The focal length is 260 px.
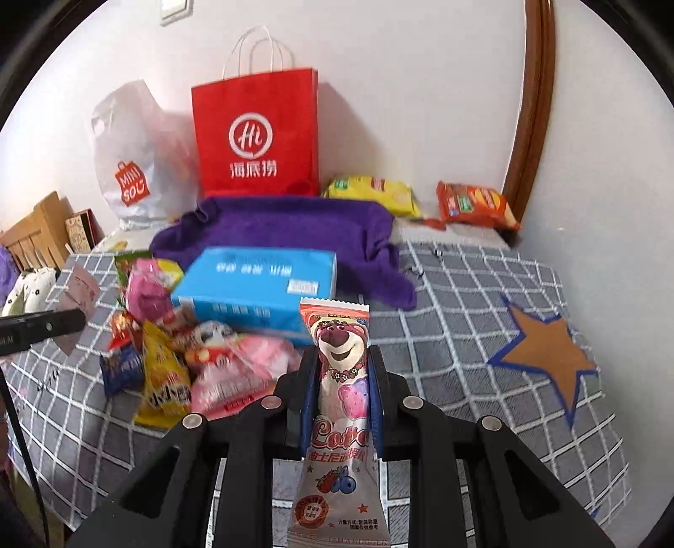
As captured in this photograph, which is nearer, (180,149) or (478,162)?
(180,149)

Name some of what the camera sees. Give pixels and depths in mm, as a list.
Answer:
- grey grid-checked bedspread (464, 337): 252 mm
- long bear-printed Lotso wrapper (339, 405): 90 mm

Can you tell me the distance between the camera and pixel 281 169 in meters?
0.42

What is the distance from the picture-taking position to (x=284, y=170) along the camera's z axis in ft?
1.37

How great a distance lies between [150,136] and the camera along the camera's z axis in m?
0.32

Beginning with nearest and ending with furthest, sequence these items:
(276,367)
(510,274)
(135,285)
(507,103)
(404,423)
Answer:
(404,423), (276,367), (135,285), (510,274), (507,103)

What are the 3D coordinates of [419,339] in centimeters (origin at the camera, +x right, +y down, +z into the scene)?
(7.7, 5.3, 25.0)

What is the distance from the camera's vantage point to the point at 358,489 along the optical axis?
0.217ft

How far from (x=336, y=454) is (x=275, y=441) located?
0.082 feet

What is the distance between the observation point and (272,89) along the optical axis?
31.9cm

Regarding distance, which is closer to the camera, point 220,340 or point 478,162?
point 220,340

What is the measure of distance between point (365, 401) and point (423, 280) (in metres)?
0.25

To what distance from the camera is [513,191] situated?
0.50 metres

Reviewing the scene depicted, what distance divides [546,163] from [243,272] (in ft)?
2.04

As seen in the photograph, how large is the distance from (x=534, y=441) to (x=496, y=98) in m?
0.62

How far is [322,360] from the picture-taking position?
0.10 m

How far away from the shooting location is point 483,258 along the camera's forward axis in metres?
0.37

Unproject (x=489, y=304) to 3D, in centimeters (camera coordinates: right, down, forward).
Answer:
(18.6, 2.3, 29.3)
